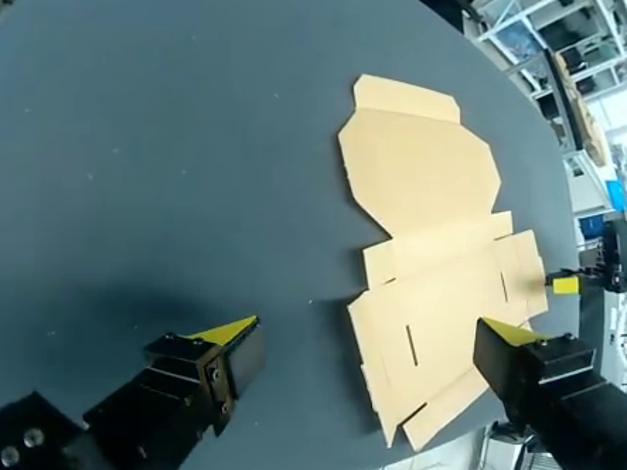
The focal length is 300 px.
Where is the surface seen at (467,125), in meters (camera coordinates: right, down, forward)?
(0.227, -0.166, 0.380)

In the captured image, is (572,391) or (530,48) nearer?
(572,391)

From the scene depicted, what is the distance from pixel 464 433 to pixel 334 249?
0.293 meters

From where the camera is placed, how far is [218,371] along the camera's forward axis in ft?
0.269

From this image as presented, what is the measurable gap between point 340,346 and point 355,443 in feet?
0.326

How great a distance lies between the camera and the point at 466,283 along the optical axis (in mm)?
316

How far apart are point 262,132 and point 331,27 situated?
7.14 inches

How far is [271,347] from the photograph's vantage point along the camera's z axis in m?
0.210

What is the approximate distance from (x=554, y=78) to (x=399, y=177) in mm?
1600

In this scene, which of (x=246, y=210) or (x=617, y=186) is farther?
(x=617, y=186)

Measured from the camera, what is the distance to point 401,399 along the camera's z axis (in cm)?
24.8

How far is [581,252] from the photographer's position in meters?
2.381

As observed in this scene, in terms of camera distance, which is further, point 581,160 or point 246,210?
point 581,160

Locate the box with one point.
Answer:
[426, 211]

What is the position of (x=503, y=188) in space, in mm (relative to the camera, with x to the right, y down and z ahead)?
(297, -72, 397)

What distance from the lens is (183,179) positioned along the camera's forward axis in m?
0.203

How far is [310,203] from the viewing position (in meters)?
0.246

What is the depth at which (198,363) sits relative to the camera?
0.240 ft
